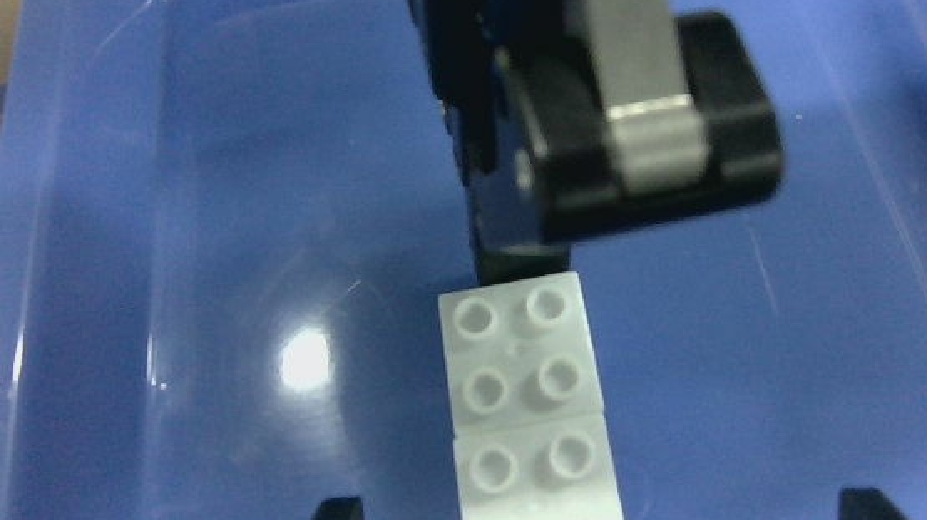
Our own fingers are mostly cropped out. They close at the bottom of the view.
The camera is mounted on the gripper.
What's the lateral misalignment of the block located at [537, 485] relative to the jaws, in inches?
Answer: left by 0.5 inches
